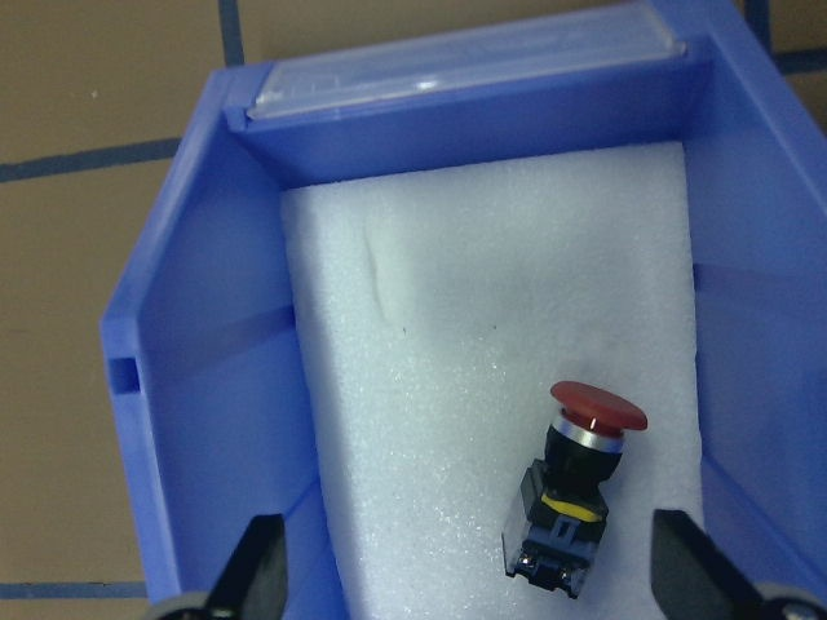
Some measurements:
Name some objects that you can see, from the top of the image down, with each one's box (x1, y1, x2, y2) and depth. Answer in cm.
blue plastic bin: [102, 0, 827, 619]; 20.8 cm
white foam sheet: [282, 143, 702, 620]; 27.3 cm
red emergency stop button: [550, 381, 647, 437]; 22.9 cm

